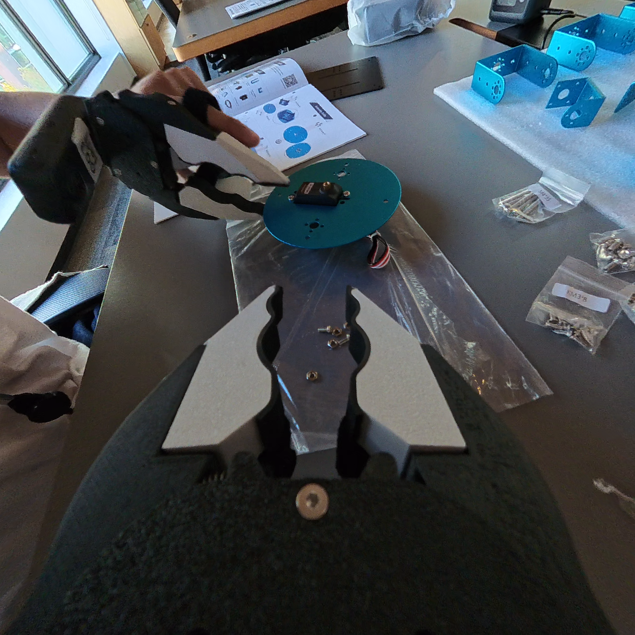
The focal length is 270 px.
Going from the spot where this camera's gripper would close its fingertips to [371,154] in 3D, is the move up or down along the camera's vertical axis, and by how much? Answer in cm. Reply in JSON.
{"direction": "up", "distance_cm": 17.5}

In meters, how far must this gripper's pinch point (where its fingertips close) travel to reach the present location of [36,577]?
0.234

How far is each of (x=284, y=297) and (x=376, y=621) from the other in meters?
0.203

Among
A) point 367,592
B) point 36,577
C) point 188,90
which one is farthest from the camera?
point 188,90

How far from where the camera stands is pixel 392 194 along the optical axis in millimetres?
219

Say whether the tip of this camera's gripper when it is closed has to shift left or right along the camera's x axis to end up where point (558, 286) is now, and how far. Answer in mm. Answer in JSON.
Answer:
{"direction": "right", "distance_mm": 164}

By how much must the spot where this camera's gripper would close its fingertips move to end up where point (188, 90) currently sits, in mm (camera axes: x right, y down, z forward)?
(-102, -167, 61)

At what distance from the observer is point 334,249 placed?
0.800ft

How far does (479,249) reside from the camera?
0.212 m

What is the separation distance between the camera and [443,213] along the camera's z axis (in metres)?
0.240

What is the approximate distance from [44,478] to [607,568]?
1.321 feet

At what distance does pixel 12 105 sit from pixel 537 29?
2.233 ft

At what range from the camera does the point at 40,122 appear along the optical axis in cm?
19.0

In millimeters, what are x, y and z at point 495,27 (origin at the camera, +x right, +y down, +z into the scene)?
(282, -460, 422)

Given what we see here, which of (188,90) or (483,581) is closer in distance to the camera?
(483,581)

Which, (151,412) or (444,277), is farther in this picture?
(444,277)

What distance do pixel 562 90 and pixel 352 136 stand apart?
211 mm

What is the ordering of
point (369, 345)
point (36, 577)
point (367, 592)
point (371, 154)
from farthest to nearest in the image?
point (371, 154) > point (36, 577) > point (369, 345) > point (367, 592)

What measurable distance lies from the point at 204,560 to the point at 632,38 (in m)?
0.565

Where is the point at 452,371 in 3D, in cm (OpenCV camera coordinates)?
(4.2, 1.7, 8.3)

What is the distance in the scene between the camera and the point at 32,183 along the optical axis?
0.548ft

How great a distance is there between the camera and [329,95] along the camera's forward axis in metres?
0.415

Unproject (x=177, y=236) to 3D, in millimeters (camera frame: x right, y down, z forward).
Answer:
(-161, -93, 305)

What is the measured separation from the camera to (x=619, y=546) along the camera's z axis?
0.381ft

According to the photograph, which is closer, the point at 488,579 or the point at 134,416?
the point at 488,579

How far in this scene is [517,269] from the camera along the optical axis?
19.6cm

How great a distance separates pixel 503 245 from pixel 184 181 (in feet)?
0.955
